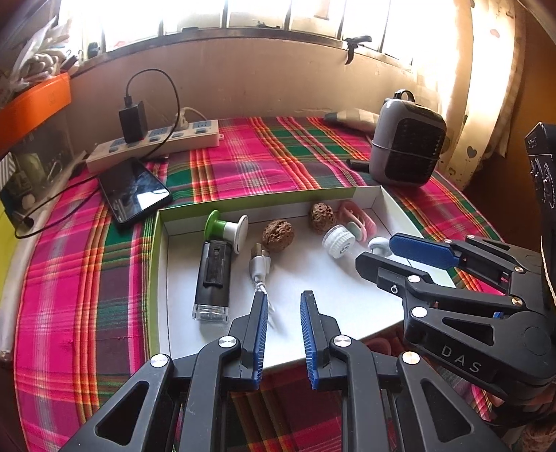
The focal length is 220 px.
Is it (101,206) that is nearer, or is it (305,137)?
(101,206)

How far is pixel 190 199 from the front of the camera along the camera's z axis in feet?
0.817

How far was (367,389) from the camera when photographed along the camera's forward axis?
0.050 m

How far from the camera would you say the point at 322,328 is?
0.086 m

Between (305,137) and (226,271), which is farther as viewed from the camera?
(305,137)

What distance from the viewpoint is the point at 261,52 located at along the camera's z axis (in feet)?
1.292

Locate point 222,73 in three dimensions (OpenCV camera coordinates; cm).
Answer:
(-12.3, -34.2, 40.5)

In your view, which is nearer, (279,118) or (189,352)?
(189,352)

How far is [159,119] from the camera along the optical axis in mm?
424

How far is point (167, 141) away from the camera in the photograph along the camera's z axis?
31.8 cm

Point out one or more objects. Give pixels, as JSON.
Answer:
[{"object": "cable", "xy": [260, 267]}]

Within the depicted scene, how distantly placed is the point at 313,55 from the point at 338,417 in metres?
0.630

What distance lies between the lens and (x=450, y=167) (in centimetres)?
71.5

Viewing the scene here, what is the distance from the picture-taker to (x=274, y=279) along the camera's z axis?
0.185m

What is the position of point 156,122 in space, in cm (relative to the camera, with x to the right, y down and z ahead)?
(-28.2, -24.5, 42.6)

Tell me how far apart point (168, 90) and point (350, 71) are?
1.471 ft

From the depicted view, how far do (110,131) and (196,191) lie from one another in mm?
363

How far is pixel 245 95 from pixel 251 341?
0.521m
